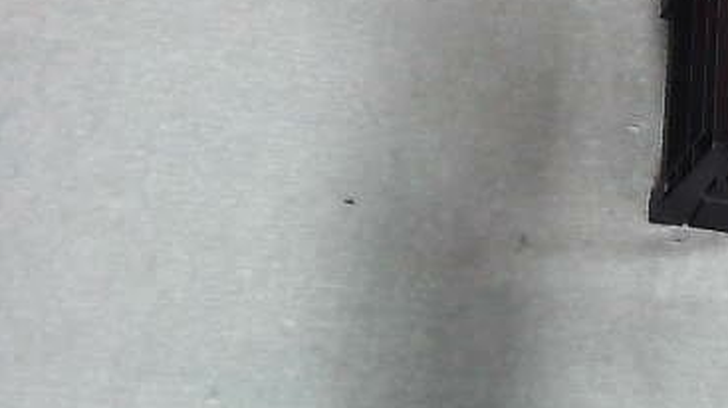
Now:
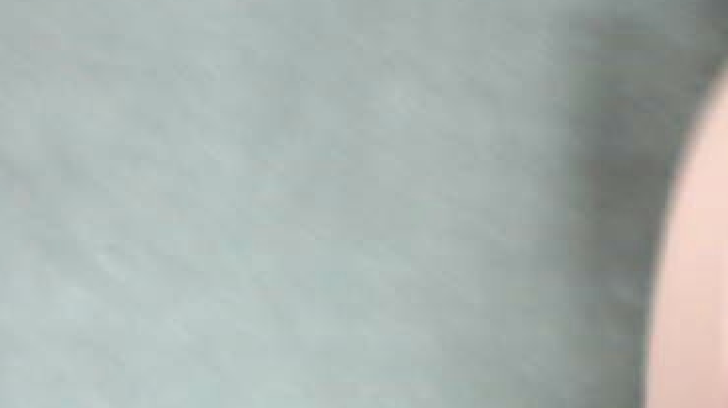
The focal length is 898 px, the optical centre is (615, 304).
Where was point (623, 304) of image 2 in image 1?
[579, 9]
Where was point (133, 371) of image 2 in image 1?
out of view
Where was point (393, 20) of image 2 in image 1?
out of view
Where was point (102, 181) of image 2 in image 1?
out of view
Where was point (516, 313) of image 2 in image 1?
[494, 0]
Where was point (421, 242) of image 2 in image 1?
out of view
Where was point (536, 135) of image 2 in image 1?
out of view
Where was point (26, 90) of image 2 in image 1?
out of view
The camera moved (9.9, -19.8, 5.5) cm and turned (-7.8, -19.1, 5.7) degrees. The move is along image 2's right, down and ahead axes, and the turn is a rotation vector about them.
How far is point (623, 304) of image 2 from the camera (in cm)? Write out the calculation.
Match in image 1: (579, 9)
Lens distortion: small
With the camera's turn undone = (579, 9) rotated by (7.8, 19.1, -5.7) degrees = (854, -160)
Parallax in y = -160 - 304 = -464 px
Pixels from centre = -160 - 304 = -464 px
Depth = (focal length * move down - pixels from centre * move ahead) / parallax = (898 * (-19.8) - (-464) * 5.5) / (-464) = (-17780.4 - (-2552)) / (-464) = -15228.4 / (-464) = 32.8 cm
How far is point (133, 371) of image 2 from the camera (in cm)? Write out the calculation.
Match in image 1: out of view, so can't triangulate
Estimated depth: about 34.2 cm
